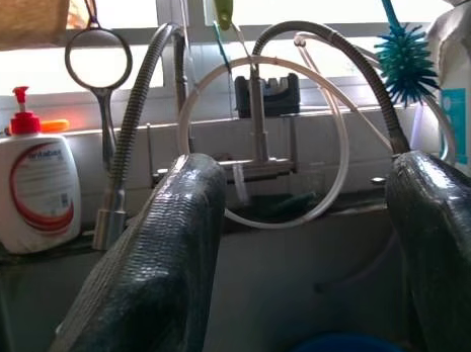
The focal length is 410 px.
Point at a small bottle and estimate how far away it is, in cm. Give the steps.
Pixel: (34, 190)
Endpoints: (24, 87), (39, 249)
Span in the image = sqrt((39 - 24)^2 + (249 - 87)^2) = 163 px
Physical span ≈ 18.2 cm
Depth = focal length * physical span / span in the image = 410 * 18.2 / 163 = 45.8 cm
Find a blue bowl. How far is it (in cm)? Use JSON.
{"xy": [324, 349], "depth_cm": 53.5}
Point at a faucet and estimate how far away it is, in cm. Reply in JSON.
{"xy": [110, 217], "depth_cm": 33.3}
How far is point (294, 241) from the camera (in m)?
0.53
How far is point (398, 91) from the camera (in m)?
0.43
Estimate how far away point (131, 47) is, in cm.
52.3
